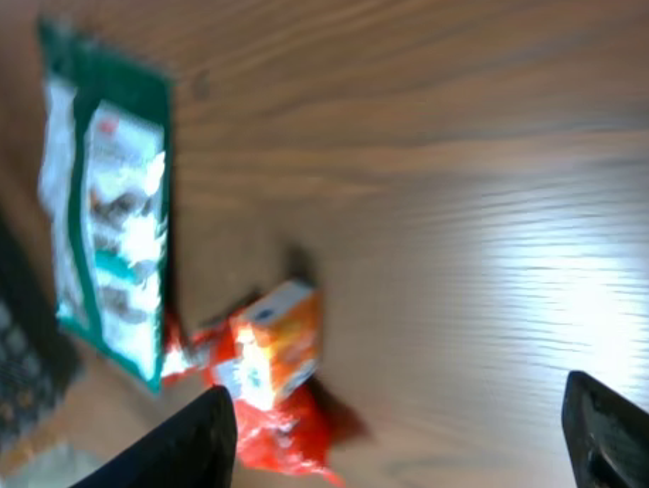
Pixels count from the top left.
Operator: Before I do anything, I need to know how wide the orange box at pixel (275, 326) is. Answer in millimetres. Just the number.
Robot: 51
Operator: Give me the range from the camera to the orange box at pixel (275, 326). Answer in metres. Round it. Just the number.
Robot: 0.28
